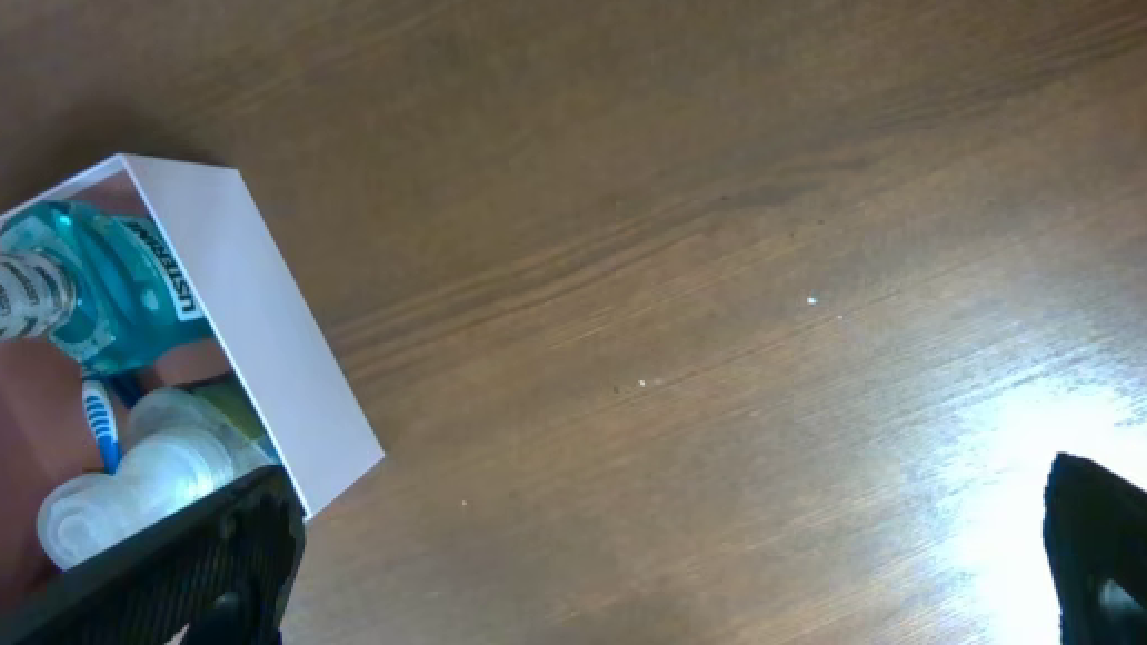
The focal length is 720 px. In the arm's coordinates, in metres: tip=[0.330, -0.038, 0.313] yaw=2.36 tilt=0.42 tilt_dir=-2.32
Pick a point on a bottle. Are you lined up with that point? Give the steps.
Bottle: at (81, 285)
Spot straight below the gripper: (653, 299)
Gap right in the image ≈ -0.227 m
Gap up in the image ≈ 0.014 m
Image right, in the arm's axes = (cos(yaw), sin(yaw)) = (cos(2.36), sin(2.36)) = (-0.710, 0.704)
Image up, in the arm's axes = (-sin(yaw), cos(yaw)) = (-0.704, -0.710)
Move = gap right × image right + gap up × image up = -0.227 × (-0.710, 0.704) + 0.014 × (-0.704, -0.710) = (0.151, -0.170) m
New position = tip + move = (0.330, -0.038) + (0.151, -0.170) = (0.481, -0.208) m
Length of the move = √(0.151² + (-0.170)²) = 0.227 m
Lined up (within 0.02 m)? 0.227 ≥ 0.02, so no
